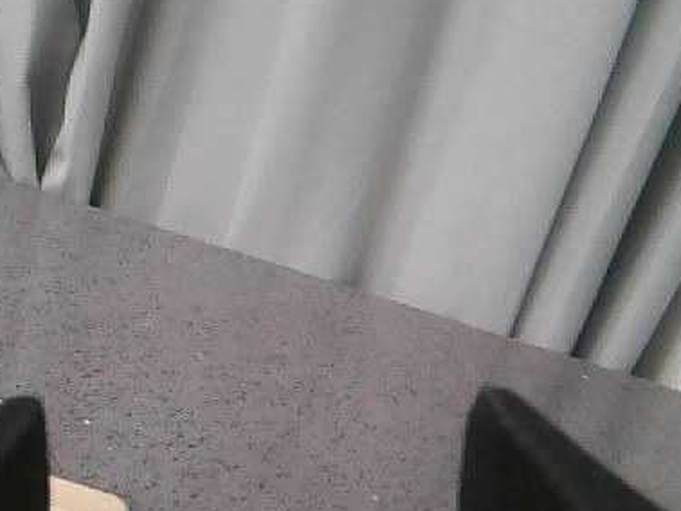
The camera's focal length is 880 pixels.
(1) How far is the surface at (366, 87) from where the picture was taken? [cm] No need to be exact.
Solution: roughly 63 cm
(2) Is the separation between the surface at (235, 148) and the camera under 100 cm?
Solution: yes
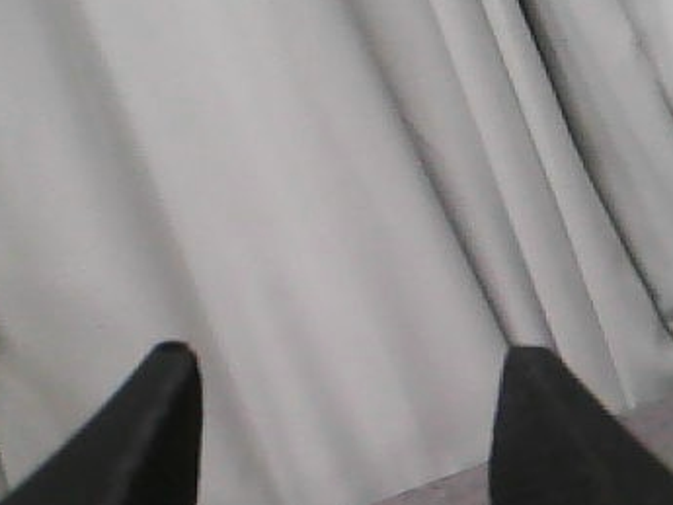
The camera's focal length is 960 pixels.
(3) How far is the surface at (391, 478) from where the picture was taken? [cm] No need to be exact.
Solution: roughly 71 cm
(4) Is the separation between the surface at (619, 466) and the camera under 20 cm?
Solution: yes
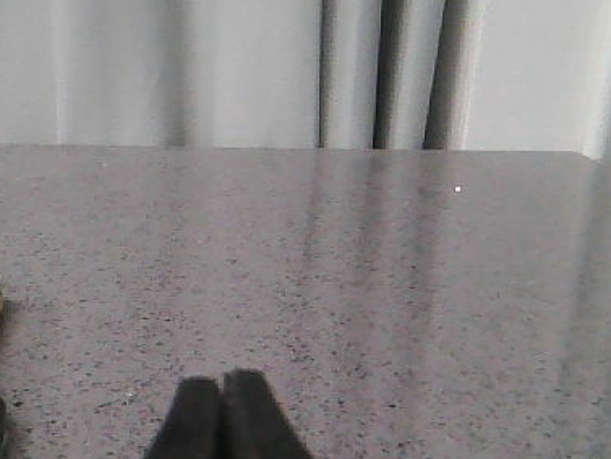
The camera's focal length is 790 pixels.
(5) How far is the surface at (198, 102) from where the picture was taken? [cm] No need to be exact.
Solution: roughly 70 cm
(6) Is the separation between the surface at (316, 341) and the camera under 20 cm?
Solution: no
